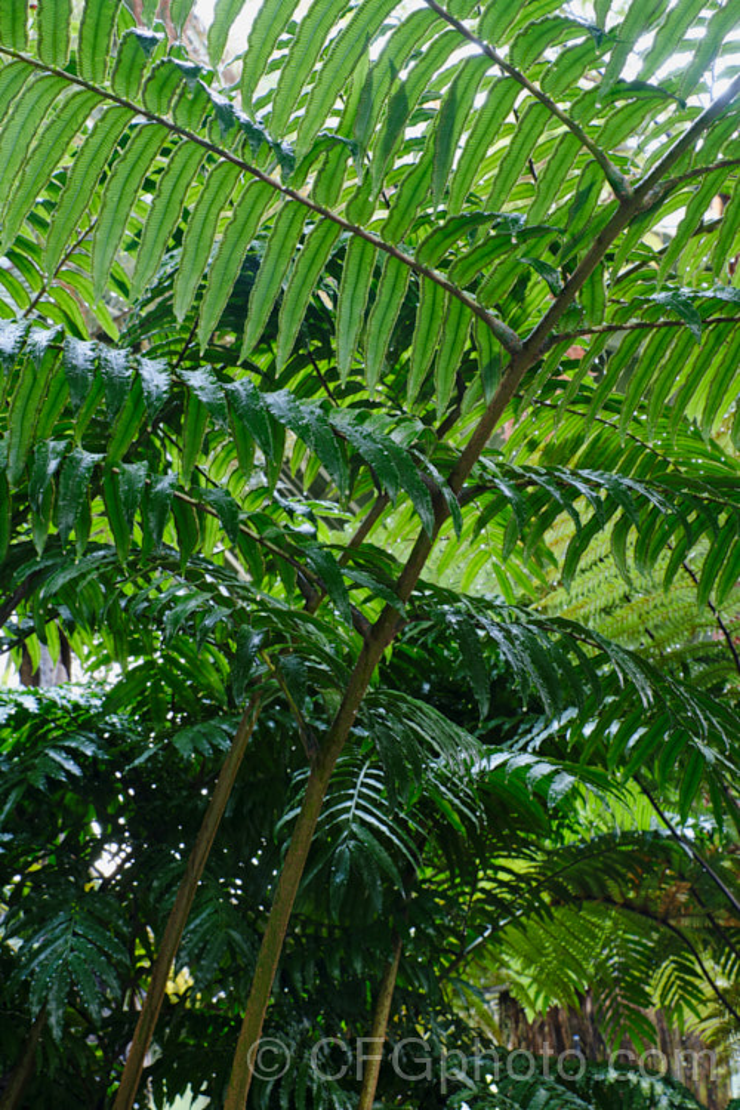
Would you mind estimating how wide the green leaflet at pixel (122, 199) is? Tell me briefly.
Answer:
About 0.9 inches across.
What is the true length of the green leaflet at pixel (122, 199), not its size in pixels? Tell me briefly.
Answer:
Roughly 4.7 inches at its longest.
